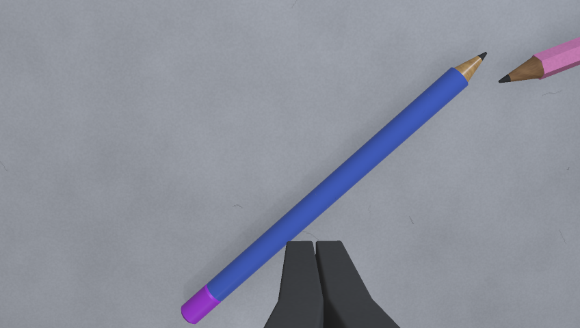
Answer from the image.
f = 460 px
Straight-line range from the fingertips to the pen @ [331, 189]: 4.7 centimeters.
